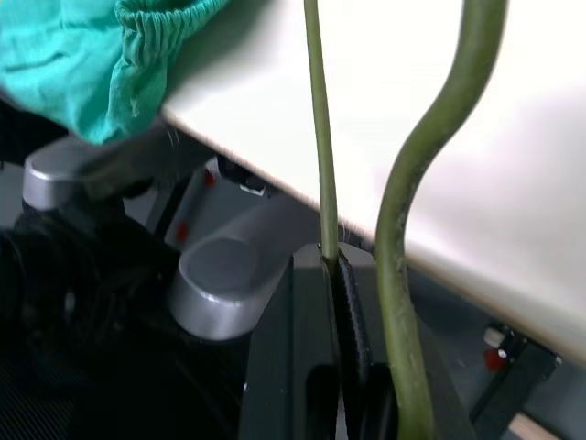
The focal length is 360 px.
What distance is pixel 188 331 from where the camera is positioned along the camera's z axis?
0.937 ft

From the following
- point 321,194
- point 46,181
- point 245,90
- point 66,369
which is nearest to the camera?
point 321,194

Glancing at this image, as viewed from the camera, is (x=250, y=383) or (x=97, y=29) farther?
(x=97, y=29)

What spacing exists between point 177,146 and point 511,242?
431mm

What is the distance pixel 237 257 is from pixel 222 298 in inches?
1.51

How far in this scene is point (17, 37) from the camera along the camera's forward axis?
7.66 inches

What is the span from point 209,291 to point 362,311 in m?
0.230

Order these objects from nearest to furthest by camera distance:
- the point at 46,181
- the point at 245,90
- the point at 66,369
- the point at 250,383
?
the point at 250,383, the point at 245,90, the point at 66,369, the point at 46,181

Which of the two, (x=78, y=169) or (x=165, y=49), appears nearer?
(x=165, y=49)

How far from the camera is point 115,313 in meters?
0.282

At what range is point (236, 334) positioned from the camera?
0.283 m

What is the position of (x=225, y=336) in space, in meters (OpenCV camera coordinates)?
(-0.051, 0.092, 0.282)

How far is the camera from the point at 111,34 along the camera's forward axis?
0.174 metres

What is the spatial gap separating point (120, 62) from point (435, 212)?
14.5 cm

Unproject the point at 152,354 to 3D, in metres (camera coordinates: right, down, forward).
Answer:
(-0.106, 0.104, 0.275)

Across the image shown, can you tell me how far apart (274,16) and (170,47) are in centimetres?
4.8

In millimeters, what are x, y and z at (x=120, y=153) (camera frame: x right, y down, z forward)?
(-193, -73, 409)

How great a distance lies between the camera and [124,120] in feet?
0.593

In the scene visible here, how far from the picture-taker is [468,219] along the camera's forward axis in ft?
0.377

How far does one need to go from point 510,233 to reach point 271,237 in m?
0.226

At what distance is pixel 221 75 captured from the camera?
6.32 inches

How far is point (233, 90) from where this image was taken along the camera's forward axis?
0.158 metres

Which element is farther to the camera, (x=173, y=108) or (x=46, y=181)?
(x=46, y=181)
